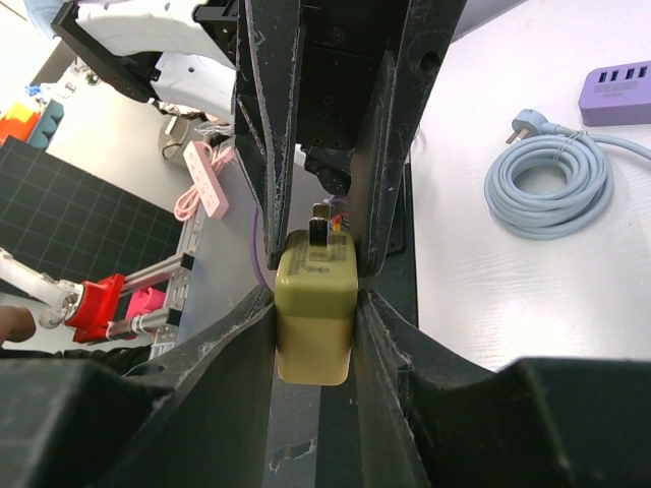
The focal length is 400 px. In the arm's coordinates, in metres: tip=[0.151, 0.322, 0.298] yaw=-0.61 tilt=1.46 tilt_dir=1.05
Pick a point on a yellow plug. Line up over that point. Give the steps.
Yellow plug: pixel (317, 269)
Spot straight below the gripper: (532, 401)
Offset right in the picture ≈ 0.014 m (as if seen from straight overhead; perspective puts the point's pixel left of the landing spot)
Offset up in the picture ≈ -0.003 m
Picture right, in the arm's axes = (cos(yaw), sin(yaw)) = (cos(-0.61), sin(-0.61)) = (0.820, -0.573)
Picture up, in the arm's axes = (-sin(yaw), cos(yaw)) = (0.573, 0.820)
Move = offset right × picture right + offset up × picture up = 0.014 × (0.820, -0.573) + (-0.003) × (0.573, 0.820) = (0.010, -0.010) m
New position = tip + move = (0.151, 0.322) + (0.010, -0.010) = (0.161, 0.312) m
Length of the move = √(0.010² + (-0.010)²) = 0.014 m
Lined up before the move (within 0.02 m)? 0.014 < 0.02, so yes
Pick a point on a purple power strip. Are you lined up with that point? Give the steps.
Purple power strip: pixel (615, 94)
Spot straight below the gripper: (532, 401)
Offset right in the picture ≈ 0.150 m
Offset up in the picture ≈ 0.252 m
Picture right, in the arm's axes = (cos(yaw), sin(yaw)) = (cos(-0.61), sin(-0.61)) = (0.820, -0.573)
Picture up, in the arm's axes = (-sin(yaw), cos(yaw)) = (0.573, 0.820)
Move = offset right × picture right + offset up × picture up = 0.150 × (0.820, -0.573) + 0.252 × (0.573, 0.820) = (0.267, 0.121) m
New position = tip + move = (0.151, 0.322) + (0.267, 0.121) = (0.418, 0.443) m
Length of the move = √(0.267² + 0.121²) = 0.293 m
Lined up (within 0.02 m)? 0.293 ≥ 0.02, so no
